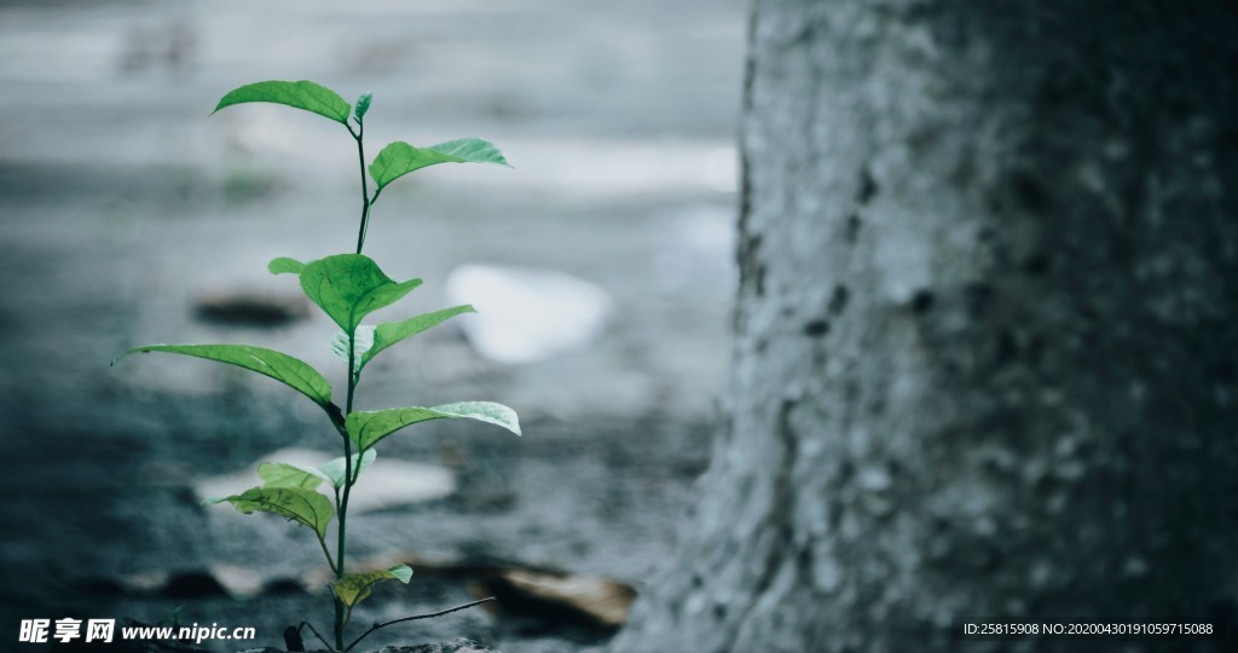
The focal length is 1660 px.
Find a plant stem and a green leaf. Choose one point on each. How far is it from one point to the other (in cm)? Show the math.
Plant stem: at (363, 185), depth ≈ 36.6 cm
Green leaf: at (253, 362), depth ≈ 39.8 cm
Gap in the image plane ≈ 5.1 cm
Depth gap = 39.8 − 36.6 = 3.2 cm
Total distance = √(gap in the image plane² + depth gap²) = √(5.1² + 3.2²) = 6.0 cm
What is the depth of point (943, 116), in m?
0.361
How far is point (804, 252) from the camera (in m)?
0.379
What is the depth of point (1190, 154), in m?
0.362
